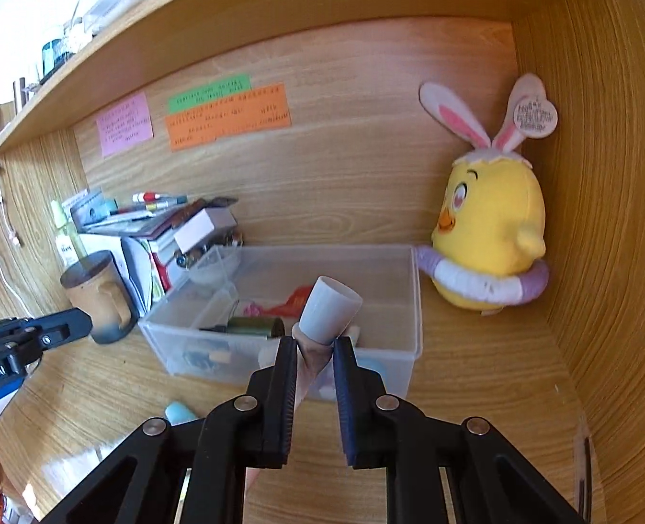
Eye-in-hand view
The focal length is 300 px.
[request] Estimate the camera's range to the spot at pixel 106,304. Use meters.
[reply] 0.31 meters
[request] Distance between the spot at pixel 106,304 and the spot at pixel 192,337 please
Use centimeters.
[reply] 19 centimeters
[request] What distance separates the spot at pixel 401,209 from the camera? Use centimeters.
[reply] 41 centimeters
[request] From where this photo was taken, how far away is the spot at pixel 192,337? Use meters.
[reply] 0.24 meters
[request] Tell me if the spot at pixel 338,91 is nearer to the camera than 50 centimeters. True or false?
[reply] true
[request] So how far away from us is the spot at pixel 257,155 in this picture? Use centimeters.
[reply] 41 centimeters
